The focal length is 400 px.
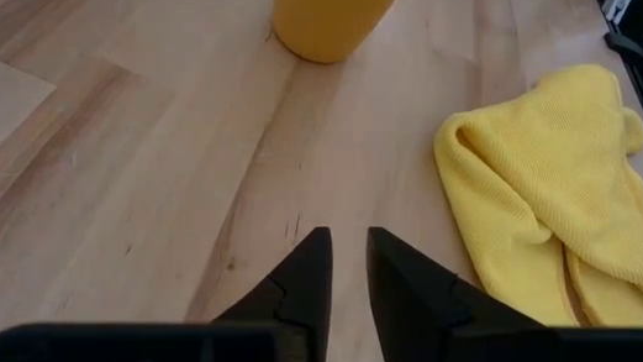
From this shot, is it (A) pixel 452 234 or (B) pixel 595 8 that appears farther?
(B) pixel 595 8

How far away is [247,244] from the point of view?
0.563 feet

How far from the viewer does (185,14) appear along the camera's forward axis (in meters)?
0.23

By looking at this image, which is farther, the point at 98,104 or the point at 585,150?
the point at 585,150

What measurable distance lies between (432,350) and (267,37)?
0.739 ft

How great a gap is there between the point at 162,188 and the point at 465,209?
6.07 inches

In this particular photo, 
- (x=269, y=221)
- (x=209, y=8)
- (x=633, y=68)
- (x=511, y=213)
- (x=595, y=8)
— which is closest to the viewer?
(x=269, y=221)

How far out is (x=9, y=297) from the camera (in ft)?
0.43

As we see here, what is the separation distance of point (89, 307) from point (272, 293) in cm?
10.4

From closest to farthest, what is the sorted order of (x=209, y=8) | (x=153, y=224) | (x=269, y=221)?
(x=153, y=224) < (x=269, y=221) < (x=209, y=8)

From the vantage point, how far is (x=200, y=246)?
164mm

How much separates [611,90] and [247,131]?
0.849 ft

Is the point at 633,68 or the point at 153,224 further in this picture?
the point at 633,68

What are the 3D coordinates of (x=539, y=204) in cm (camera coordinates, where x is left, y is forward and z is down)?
(-12.1, 22.1, 1.3)

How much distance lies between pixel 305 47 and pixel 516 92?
18.8 centimetres

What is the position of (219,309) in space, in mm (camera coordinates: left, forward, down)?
(39, 153, 49)

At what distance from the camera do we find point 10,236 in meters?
0.14

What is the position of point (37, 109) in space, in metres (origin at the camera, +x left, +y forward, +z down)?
(0.122, 0.169, -0.031)

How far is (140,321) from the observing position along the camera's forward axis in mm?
141

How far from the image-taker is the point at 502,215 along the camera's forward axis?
0.21 meters

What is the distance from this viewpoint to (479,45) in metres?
0.34

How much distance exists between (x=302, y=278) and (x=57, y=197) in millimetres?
128

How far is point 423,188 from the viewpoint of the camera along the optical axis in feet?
0.75
